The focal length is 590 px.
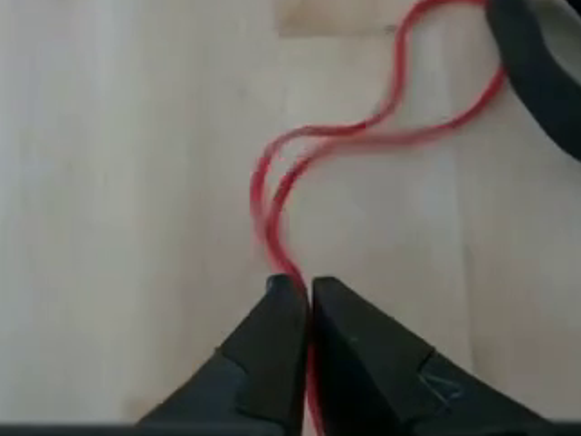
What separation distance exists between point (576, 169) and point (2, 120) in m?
0.152

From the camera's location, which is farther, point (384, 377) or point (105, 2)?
point (105, 2)

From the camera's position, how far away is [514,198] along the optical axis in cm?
14.4

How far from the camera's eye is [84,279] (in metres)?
0.154

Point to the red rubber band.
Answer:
(344, 140)

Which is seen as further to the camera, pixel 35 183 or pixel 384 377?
pixel 35 183

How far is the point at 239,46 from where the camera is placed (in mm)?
155

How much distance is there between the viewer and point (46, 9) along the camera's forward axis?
16.2cm

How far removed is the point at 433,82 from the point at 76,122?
0.314ft

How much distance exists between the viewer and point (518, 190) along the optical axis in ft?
0.474

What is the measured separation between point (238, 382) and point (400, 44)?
111 mm

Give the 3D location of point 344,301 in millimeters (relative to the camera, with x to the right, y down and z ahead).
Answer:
(8, 13, 95)

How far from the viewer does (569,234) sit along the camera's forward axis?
0.467 ft

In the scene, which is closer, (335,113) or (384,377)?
(384,377)

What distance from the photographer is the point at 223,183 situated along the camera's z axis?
0.499 feet

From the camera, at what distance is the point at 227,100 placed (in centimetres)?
15.4

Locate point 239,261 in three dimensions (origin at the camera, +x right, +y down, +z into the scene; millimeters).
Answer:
(-13, 11, 150)

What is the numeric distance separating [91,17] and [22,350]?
9.4cm
